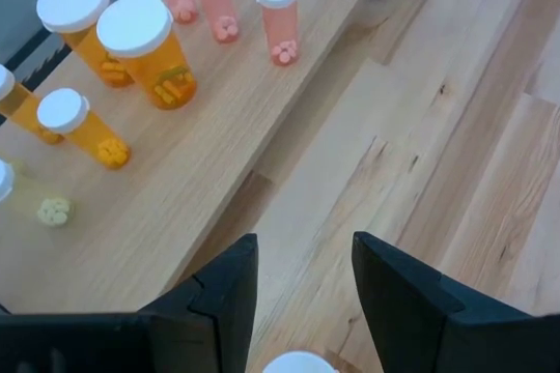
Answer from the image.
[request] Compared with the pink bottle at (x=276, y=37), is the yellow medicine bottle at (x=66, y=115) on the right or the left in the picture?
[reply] left
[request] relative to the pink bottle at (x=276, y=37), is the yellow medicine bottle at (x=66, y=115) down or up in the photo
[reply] down
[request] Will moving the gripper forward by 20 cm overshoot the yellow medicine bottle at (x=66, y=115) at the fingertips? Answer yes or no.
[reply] Yes
